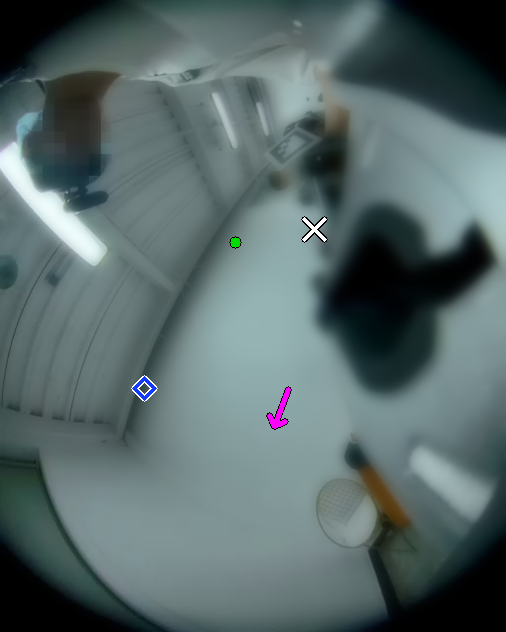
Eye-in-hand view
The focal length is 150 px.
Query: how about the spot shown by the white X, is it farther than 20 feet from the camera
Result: No
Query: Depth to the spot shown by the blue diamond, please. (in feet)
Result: That's 5.6 feet.
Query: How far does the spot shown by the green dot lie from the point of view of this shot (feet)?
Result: 8.5 feet.
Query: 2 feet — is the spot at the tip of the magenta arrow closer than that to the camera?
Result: No
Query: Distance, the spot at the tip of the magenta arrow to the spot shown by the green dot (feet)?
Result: Estimated: 9.1 feet.
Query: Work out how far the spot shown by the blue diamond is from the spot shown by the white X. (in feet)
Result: My estimate is 11.7 feet.
